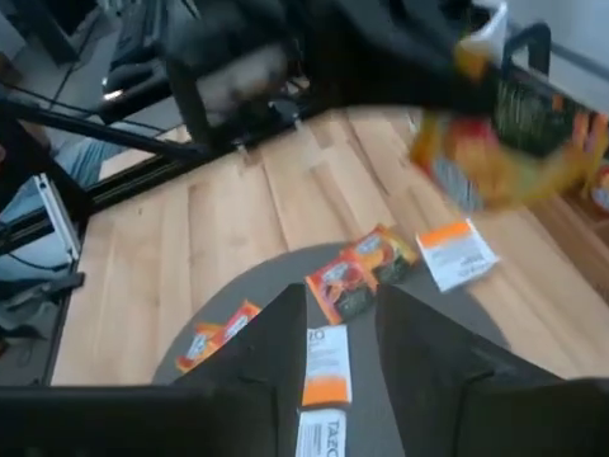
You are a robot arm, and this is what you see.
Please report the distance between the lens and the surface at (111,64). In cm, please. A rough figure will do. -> 101 cm or so.
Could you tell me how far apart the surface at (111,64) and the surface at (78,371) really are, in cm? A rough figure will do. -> They're about 79 cm apart.
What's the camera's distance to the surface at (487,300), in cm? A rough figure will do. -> Somewhere near 39 cm.
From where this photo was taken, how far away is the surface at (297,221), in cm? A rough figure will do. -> It's 55 cm away.
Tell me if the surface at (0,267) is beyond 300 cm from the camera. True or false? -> false
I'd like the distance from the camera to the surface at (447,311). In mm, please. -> Approximately 394 mm.
